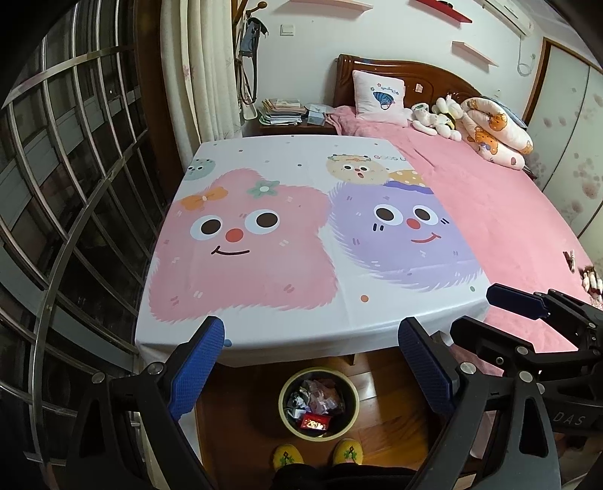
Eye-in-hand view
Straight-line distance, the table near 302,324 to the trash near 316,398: 0.52 m.
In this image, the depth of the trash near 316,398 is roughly 0.69 m.
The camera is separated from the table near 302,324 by 0.34 m.
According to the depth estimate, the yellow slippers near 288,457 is 0.60 m from the camera.
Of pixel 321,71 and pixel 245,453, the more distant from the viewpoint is pixel 321,71.
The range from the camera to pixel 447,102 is 1.36 m.
